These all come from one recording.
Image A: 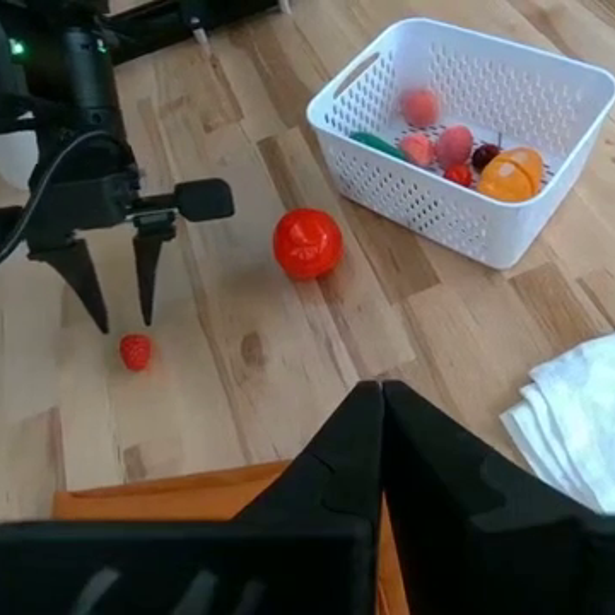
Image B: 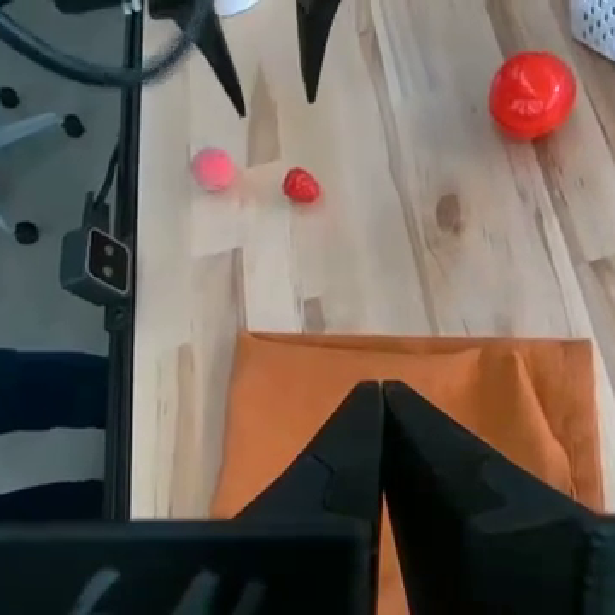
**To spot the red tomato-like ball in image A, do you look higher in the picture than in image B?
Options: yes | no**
no

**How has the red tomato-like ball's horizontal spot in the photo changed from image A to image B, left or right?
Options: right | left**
right

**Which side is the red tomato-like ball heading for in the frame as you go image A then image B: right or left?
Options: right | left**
right

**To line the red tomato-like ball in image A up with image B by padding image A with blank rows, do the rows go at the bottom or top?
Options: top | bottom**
bottom

